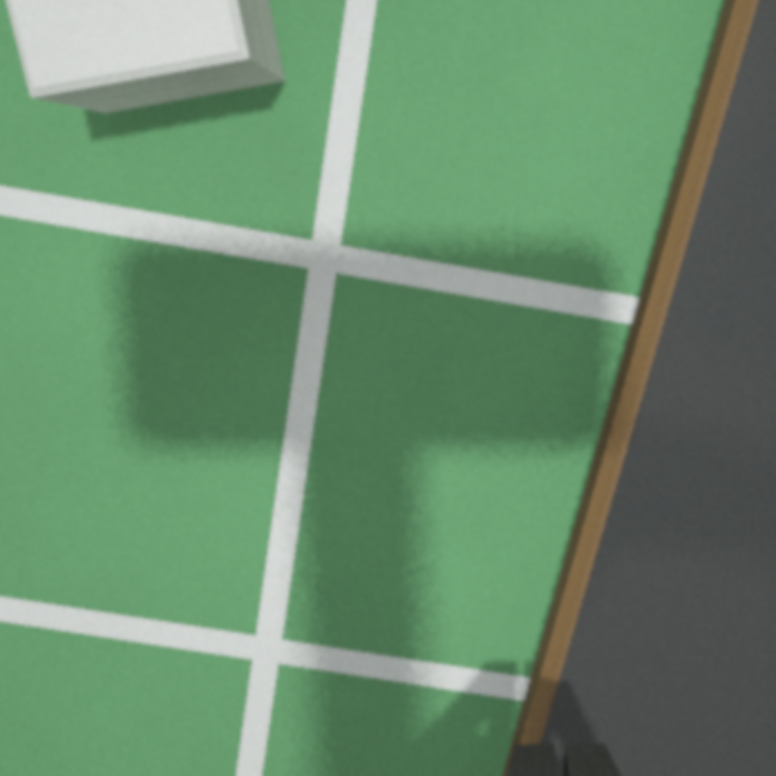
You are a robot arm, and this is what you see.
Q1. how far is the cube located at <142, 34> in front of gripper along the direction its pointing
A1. Roughly 0.022m.

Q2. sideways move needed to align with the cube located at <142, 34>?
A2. Estimate: 0.039m to the left.

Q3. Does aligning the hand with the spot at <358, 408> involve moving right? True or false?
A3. False.

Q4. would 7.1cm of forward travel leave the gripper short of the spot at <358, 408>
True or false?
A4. False.

